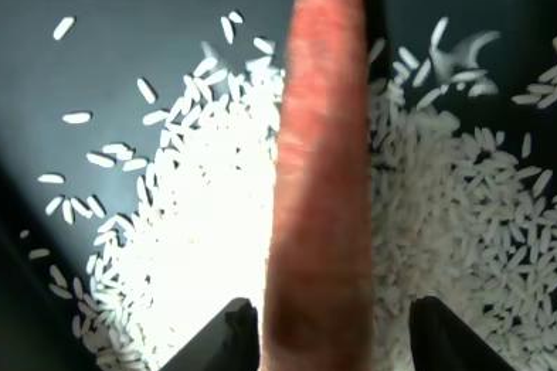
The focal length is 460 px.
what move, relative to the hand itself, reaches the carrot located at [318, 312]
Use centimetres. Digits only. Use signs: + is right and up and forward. [-0.1, +0.4, -0.1]
